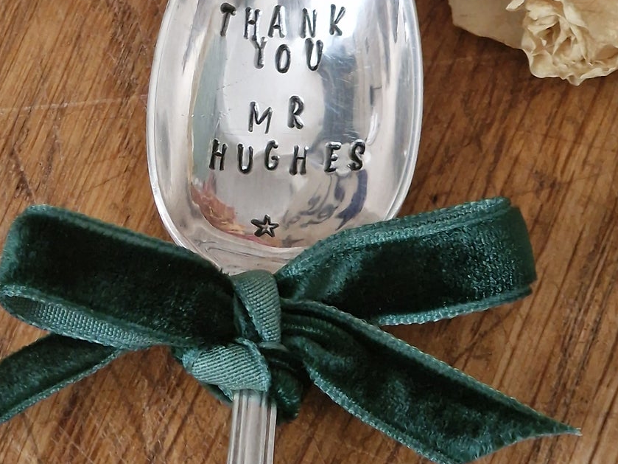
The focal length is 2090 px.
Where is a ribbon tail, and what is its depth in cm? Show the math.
Position in the image: (413, 394)
Endpoints: (285, 340), (577, 431)
Apparent span = √((577 - 285)² + (431 - 340)²) = 306 px
True span ≈ 3.3 cm
Distance from the camera = focal length · true span / apparent span = 2090 · 3.3 / 306 = 22.5 cm
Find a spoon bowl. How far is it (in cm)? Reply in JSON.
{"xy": [283, 71], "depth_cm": 25.0}
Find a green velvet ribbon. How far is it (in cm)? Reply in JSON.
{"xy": [264, 322], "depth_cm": 22.9}
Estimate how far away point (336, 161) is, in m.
0.248
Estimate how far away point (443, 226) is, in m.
0.232
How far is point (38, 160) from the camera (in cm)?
25.4
